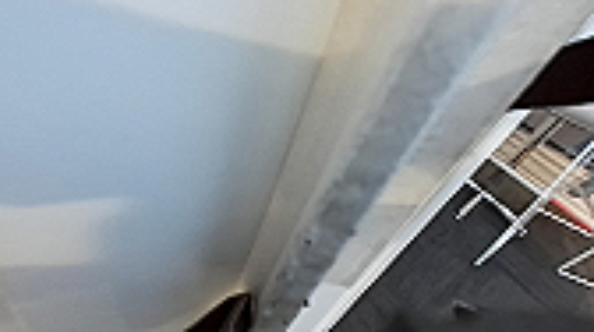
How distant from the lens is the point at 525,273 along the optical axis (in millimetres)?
1607

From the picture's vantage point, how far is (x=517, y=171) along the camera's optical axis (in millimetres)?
1715

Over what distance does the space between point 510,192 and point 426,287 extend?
3.763 ft

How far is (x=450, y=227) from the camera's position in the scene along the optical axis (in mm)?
1712

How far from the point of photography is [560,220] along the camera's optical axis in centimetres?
205.7

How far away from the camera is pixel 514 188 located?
2085 mm

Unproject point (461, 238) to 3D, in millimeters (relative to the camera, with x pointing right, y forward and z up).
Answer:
(892, 1672, -337)

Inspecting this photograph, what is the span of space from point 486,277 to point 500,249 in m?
0.272

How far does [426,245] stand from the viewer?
1.562 metres

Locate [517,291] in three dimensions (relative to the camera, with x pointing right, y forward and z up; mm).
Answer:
(1075, 1502, -557)

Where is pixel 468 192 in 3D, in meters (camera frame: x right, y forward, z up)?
(1.120, 2.014, -0.112)

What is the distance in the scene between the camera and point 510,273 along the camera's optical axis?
1.578 m

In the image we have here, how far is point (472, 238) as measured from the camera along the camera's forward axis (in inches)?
66.65

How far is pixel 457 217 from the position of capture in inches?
70.76
